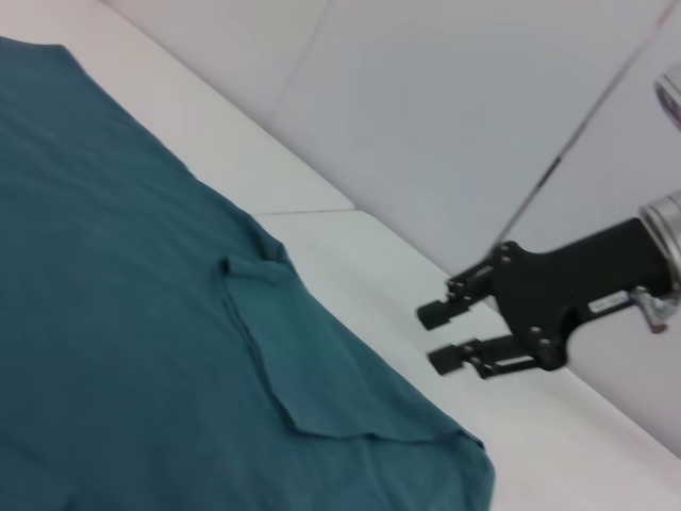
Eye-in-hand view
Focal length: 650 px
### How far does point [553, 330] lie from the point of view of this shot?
0.423 m

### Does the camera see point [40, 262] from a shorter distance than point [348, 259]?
yes

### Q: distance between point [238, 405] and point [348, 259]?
0.335 m

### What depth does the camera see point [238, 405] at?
0.398 m

